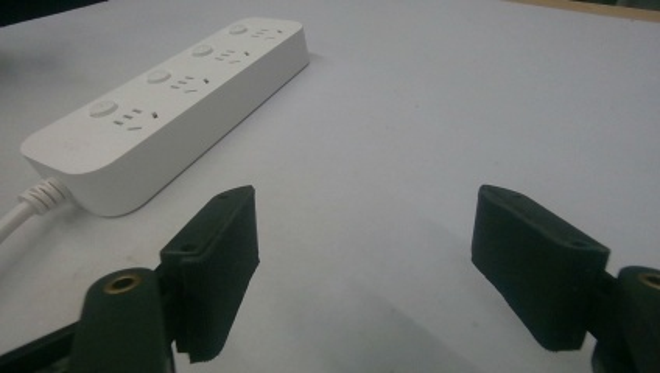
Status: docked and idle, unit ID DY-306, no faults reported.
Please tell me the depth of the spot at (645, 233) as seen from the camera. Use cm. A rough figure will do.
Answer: 15
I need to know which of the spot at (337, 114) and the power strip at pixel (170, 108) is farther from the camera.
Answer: spot at (337, 114)
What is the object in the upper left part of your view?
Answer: It is a white power strip with a cable coming out of one end.
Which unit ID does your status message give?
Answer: DY-306
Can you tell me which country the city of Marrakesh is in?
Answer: Morocco
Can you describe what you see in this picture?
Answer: I see a white power strip with its cable lying on a pale, mostly empty surface, with the two dark jaws of my gripper in the foreground.
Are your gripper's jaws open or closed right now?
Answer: My gripper's jaws are open, with a wide gap between them.
